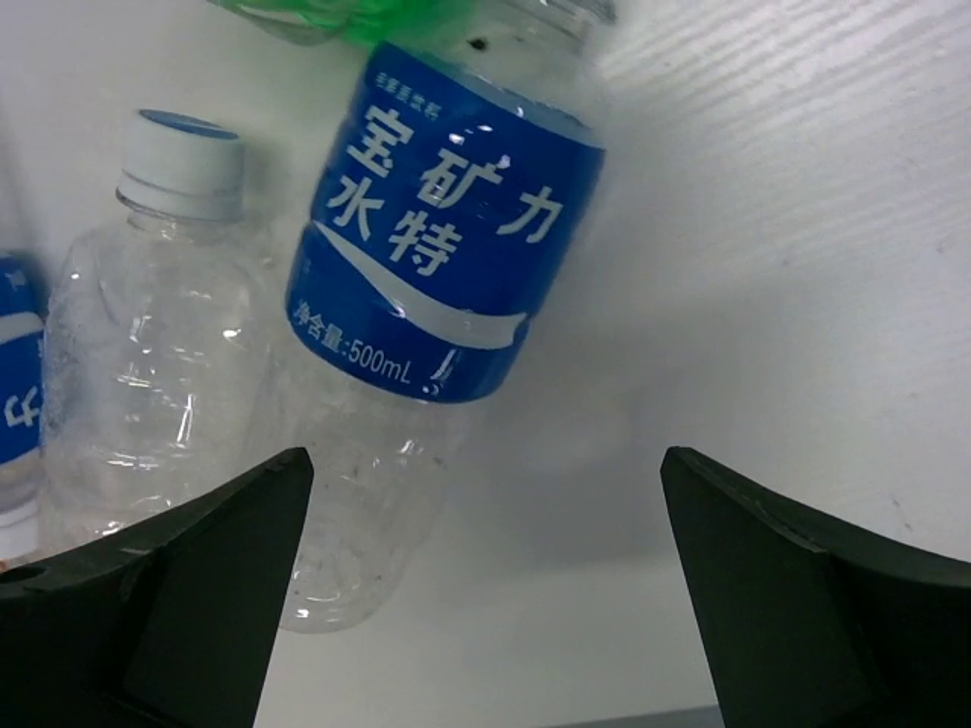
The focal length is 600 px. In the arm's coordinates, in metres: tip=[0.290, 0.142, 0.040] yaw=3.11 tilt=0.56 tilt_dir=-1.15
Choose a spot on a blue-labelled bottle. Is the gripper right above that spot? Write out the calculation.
Blue-labelled bottle: at (452, 196)
Spot straight below the gripper: (531, 382)
Error right in the picture ≈ -0.004 m
Error up in the picture ≈ 0.064 m
Picture right, in the arm's axes = (cos(yaw), sin(yaw)) = (cos(3.11), sin(3.11)) = (-1.000, 0.032)
Picture up, in the arm's axes = (-sin(yaw), cos(yaw)) = (-0.032, -1.000)
Move = error right * picture right + error up * picture up = -0.004 * (-1.000, 0.032) + 0.064 * (-0.032, -1.000) = (0.002, -0.064) m
Goal = tip + move = (0.290, 0.142) + (0.002, -0.064) = (0.292, 0.078) m
Length of the move = sqrt(0.002^2 + (-0.064)^2) = 0.064 m
Lined up (within 0.02 m)? 0.064 >= 0.02, so no
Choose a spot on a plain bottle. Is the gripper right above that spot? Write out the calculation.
Plain bottle: at (160, 317)
Spot straight below the gripper: (531, 382)
Error right in the picture ≈ -0.112 m
Error up in the picture ≈ 0.024 m
Picture right, in the arm's axes = (cos(yaw), sin(yaw)) = (cos(3.11), sin(3.11)) = (-1.000, 0.032)
Picture up, in the arm's axes = (-sin(yaw), cos(yaw)) = (-0.032, -1.000)
Move = error right * picture right + error up * picture up = -0.112 * (-1.000, 0.032) + 0.024 * (-0.032, -1.000) = (0.111, -0.028) m
Goal = tip + move = (0.290, 0.142) + (0.111, -0.028) = (0.401, 0.114) m
Length of the move = sqrt(0.111^2 + (-0.028)^2) = 0.114 m
Lined up (within 0.02 m)? 0.114 >= 0.02, so no
